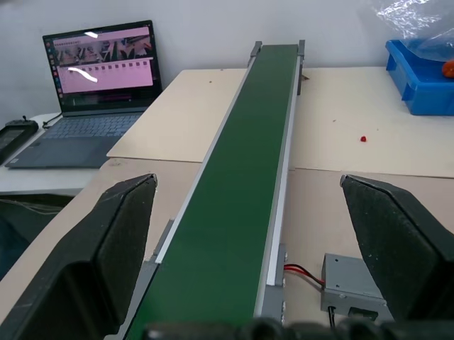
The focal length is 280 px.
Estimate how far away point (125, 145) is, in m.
0.498
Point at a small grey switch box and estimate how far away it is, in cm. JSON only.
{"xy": [352, 292], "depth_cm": 22.1}
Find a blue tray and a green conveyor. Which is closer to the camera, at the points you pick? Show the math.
Blue tray: pixel (426, 91), depth ≈ 43.6 cm
Green conveyor: pixel (207, 278), depth ≈ 20.3 cm
Comparison: 20.3 < 43.6
Closer: green conveyor
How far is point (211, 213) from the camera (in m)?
0.254
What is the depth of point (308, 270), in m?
0.272
